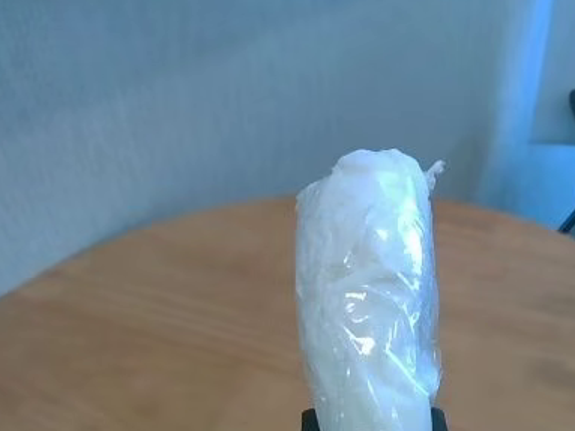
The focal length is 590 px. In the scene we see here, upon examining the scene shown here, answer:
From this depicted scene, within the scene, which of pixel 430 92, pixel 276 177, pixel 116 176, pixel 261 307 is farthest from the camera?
pixel 430 92

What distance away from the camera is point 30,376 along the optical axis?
16.37 inches

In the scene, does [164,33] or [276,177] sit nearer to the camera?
[164,33]

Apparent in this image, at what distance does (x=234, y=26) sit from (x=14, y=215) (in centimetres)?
27.1

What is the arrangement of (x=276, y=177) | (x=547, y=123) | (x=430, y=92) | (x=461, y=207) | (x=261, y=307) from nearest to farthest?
(x=261, y=307) < (x=461, y=207) < (x=276, y=177) < (x=430, y=92) < (x=547, y=123)

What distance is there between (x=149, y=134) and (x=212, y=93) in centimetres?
8.0

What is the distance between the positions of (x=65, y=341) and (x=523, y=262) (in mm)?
349

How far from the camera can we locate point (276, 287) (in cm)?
45.8

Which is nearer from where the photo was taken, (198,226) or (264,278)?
(264,278)

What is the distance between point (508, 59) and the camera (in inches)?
41.87

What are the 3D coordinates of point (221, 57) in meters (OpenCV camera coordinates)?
(-0.063, -0.153, 0.597)

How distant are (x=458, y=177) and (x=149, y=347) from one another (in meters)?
0.775

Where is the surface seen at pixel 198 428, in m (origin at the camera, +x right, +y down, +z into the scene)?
(-0.054, 0.130, 0.355)

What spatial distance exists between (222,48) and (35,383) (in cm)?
35.1

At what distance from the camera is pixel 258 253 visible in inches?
19.62

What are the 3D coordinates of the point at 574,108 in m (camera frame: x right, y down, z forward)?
(0.526, -0.196, 1.055)

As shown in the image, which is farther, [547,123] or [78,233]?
[547,123]

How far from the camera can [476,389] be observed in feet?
1.134

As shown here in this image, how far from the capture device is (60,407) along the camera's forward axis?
387 millimetres

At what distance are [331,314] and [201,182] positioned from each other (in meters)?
0.481

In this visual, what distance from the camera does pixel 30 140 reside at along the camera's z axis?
48.4 cm

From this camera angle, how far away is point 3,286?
1.639ft

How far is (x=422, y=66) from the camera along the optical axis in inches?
33.98
